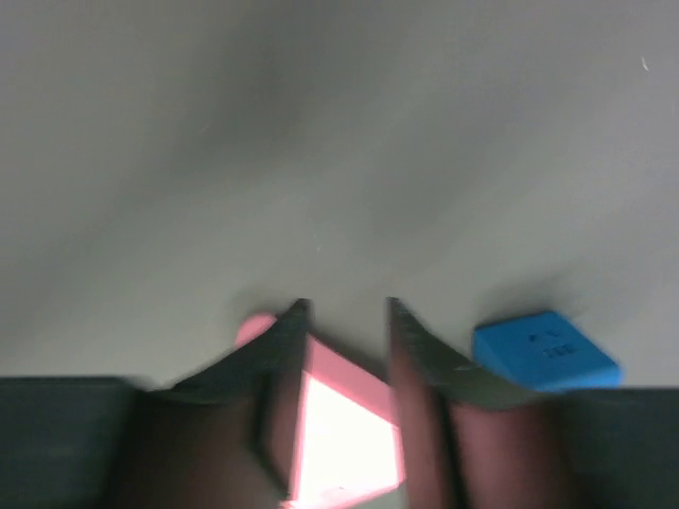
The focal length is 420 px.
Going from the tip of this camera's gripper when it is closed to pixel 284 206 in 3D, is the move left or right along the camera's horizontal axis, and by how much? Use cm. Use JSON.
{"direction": "left", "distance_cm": 3.0}

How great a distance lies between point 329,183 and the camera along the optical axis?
19.9 centimetres

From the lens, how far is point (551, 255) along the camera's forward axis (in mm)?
250

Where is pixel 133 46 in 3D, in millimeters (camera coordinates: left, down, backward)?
(81, -80, -157)

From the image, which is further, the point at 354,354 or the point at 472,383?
the point at 354,354

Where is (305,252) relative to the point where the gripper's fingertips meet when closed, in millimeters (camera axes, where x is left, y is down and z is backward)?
(21, -20, -63)

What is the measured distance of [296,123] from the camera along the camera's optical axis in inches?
7.19

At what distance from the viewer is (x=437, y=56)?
183 millimetres

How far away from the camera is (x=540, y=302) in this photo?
0.266 m

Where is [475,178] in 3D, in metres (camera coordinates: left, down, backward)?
(-0.068, -0.040, -0.215)

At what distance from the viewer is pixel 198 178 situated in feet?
0.604

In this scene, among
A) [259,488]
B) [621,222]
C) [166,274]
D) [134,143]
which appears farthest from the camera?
[621,222]

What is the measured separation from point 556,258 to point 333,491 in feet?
0.644

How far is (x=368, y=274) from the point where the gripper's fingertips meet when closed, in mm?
79

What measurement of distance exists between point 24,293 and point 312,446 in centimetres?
16.4

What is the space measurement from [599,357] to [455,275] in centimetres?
9.1

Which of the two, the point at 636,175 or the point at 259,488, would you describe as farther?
the point at 636,175

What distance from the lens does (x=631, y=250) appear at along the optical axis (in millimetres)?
265

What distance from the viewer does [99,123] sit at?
0.166m

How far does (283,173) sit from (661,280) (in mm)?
270

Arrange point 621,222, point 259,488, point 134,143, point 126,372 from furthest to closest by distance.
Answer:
point 621,222 → point 126,372 → point 134,143 → point 259,488

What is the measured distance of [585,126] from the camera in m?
0.216

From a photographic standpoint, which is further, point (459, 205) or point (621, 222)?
point (621, 222)

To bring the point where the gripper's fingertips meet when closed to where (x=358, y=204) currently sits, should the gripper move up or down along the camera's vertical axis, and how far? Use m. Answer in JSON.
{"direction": "up", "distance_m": 0.045}

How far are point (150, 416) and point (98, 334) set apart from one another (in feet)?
0.661

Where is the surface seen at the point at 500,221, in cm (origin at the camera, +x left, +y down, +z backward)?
(-8.7, -1.9, -23.1)

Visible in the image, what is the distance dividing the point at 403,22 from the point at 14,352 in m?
0.240
